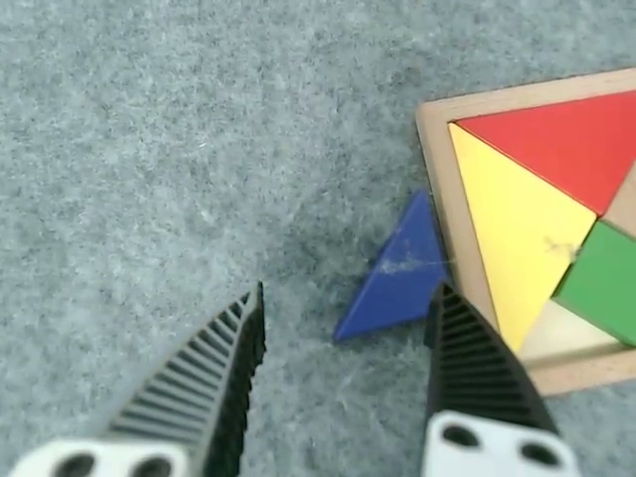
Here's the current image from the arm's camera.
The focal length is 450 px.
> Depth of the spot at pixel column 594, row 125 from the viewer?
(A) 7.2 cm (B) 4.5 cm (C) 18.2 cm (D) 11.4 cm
(C) 18.2 cm
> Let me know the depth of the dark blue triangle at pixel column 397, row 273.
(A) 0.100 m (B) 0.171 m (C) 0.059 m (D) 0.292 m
(B) 0.171 m
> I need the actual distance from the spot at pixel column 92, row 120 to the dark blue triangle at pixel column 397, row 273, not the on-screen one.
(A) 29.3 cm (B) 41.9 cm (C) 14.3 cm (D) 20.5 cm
(C) 14.3 cm
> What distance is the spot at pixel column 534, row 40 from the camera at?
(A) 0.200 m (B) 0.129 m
(A) 0.200 m
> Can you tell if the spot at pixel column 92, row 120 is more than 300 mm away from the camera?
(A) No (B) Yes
(A) No
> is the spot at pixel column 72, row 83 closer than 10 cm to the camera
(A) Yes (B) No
(B) No
